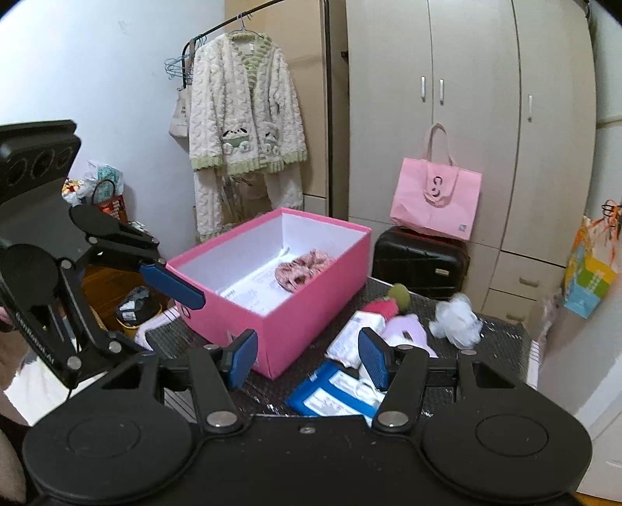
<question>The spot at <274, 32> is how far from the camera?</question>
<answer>114 cm</answer>
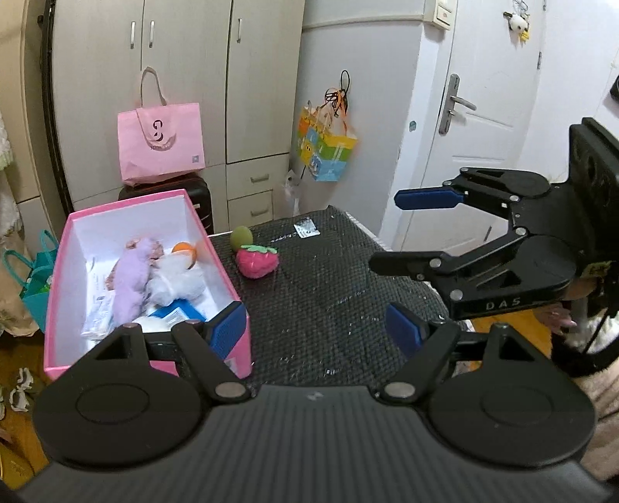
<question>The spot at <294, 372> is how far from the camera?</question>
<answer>32 cm</answer>
